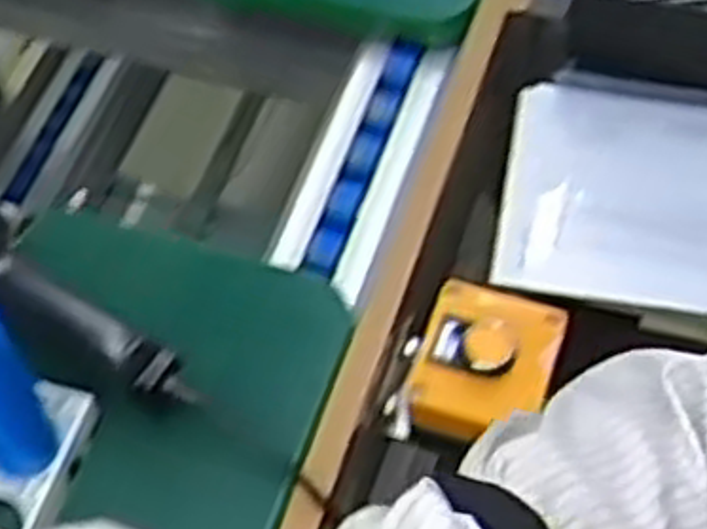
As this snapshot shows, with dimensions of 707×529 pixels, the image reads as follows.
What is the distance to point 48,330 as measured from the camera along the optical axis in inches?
26.75

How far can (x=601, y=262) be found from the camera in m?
0.767

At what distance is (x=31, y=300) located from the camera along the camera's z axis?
0.682 metres

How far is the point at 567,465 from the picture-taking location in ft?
1.547

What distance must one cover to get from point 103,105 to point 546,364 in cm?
72.2

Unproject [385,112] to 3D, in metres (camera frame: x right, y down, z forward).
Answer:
(0.021, -0.099, 0.827)

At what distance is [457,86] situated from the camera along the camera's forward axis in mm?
848

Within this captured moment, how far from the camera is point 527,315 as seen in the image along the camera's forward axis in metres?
0.698

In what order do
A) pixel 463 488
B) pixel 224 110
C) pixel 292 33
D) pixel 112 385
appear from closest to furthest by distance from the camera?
1. pixel 463 488
2. pixel 112 385
3. pixel 292 33
4. pixel 224 110

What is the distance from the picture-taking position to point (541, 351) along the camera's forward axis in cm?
68.9

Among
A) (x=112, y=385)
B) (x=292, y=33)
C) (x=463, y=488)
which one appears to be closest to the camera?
(x=463, y=488)

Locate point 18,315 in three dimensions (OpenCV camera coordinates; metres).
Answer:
(-0.179, 0.027, 0.684)

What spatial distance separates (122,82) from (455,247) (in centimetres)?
40.0

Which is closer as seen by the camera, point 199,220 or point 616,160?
point 616,160

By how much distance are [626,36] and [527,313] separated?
0.736 ft

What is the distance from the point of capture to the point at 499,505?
0.456 metres

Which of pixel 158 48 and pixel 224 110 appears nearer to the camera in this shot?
pixel 158 48

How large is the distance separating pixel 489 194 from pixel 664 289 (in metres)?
0.316

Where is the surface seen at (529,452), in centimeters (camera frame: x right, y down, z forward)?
(6.5, 6.9, 47.4)

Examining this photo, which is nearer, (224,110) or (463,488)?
(463,488)

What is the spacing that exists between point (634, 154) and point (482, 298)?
0.164 m

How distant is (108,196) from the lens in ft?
4.487

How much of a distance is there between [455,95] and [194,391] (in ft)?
0.968
